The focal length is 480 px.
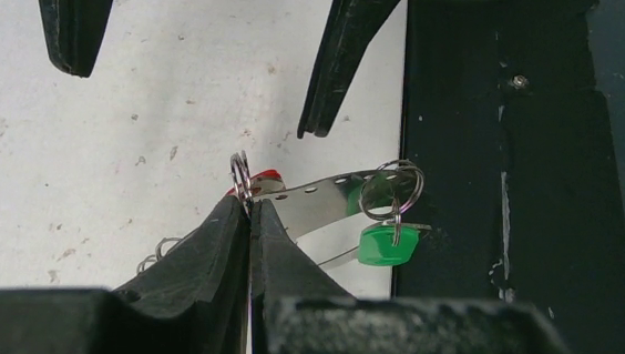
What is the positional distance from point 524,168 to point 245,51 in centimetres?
21.6

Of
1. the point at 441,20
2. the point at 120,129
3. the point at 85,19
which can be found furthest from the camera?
the point at 441,20

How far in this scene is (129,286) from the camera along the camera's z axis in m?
0.080

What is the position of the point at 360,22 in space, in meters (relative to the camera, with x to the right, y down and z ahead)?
(0.011, -0.037, 0.116)

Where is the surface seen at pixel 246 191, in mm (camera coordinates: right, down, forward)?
(-21, 4, 149)

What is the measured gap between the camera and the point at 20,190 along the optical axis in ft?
1.065

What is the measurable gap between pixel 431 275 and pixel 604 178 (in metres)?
0.131

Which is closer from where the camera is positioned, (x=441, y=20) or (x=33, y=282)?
(x=33, y=282)

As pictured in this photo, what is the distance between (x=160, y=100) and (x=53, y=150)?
0.087 m

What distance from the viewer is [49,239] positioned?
1.021ft

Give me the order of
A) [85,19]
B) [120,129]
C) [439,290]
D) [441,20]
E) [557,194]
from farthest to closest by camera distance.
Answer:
1. [441,20]
2. [120,129]
3. [557,194]
4. [439,290]
5. [85,19]

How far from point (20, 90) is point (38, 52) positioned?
3.7 centimetres

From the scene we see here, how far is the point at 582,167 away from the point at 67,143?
14.09 inches

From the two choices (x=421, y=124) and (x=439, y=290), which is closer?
(x=439, y=290)

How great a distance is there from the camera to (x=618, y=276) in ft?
0.989

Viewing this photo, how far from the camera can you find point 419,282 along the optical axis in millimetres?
301

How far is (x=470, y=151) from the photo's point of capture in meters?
0.334

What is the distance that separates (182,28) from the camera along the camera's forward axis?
378mm

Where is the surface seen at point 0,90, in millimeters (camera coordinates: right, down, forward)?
(-251, -69, 358)

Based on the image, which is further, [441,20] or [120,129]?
[441,20]

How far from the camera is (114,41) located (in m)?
0.374

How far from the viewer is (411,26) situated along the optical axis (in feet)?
1.235

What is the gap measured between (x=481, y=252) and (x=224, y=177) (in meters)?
0.172
